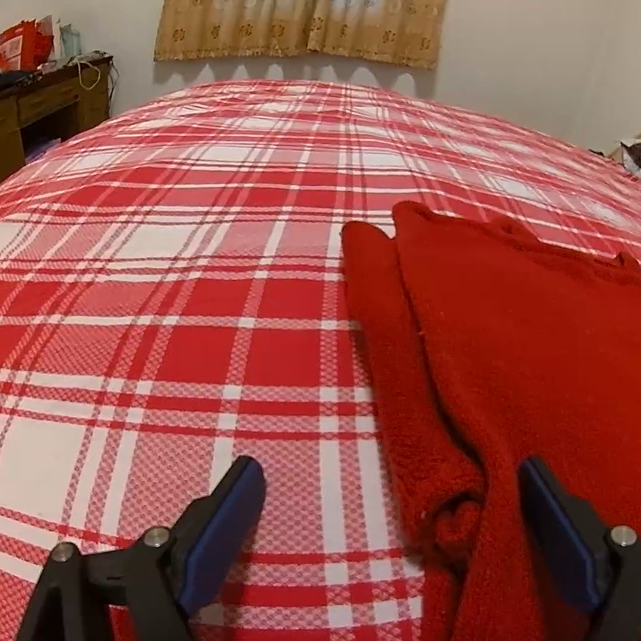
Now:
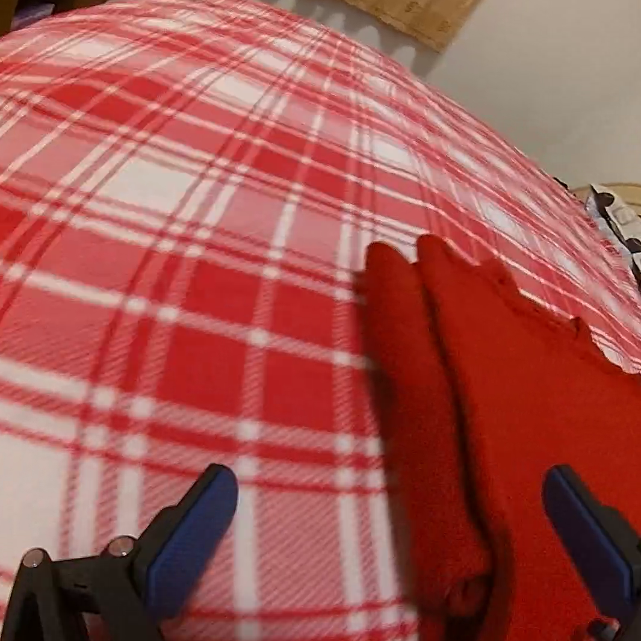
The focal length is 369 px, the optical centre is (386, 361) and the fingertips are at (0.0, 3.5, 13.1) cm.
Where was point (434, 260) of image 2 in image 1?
[406, 222]
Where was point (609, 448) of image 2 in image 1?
out of view
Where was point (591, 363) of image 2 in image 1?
out of view
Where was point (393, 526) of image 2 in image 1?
[384, 470]
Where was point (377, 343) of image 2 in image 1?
[352, 306]
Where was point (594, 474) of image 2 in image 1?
out of view
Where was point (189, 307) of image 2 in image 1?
[187, 313]
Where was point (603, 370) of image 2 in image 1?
out of view
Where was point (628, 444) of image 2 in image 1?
out of view
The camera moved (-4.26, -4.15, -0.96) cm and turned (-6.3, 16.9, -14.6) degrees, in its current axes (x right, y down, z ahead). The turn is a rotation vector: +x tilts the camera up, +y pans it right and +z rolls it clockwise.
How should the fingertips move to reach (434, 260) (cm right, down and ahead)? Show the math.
Match in image 1: (406, 222)
Lens distortion: small
With the camera's turn undone = (406, 222) rotated by (6.3, -16.9, 14.6) degrees = (338, 167)
Shift in x = 338 - 434 = -96 px
Pixels from centre = 338 - 386 = -48 px
Depth = (focal length × move right - pixels from centre × move ahead) / shift = (369 × (-4.26) - (-48) × (-0.96)) / (-96) = (-1571.94 - 46.08) / (-96) = -1618.02 / (-96) = 16.9 cm
Right of the camera ≈ 2.3 cm
Down from the camera ≈ -4.8 cm
From the fingertips = (right, down, depth) - fingertips = (2.3, -4.8, 16.9) - (0.0, 3.5, 13.1) = (2.3, -8.3, 3.8) cm
Between the fingers? no
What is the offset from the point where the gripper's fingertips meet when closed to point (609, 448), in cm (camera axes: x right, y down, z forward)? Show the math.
Match in image 1: out of view, so can't triangulate
Depth by eye ≈ 23.2 cm
Right of the camera ≈ 16.6 cm
Down from the camera ≈ 6.4 cm
From the fingertips = (right, down, depth) - fingertips = (16.6, 6.4, 23.2) - (0.0, 3.5, 13.1) = (16.6, 2.9, 10.1) cm
Between the fingers? no
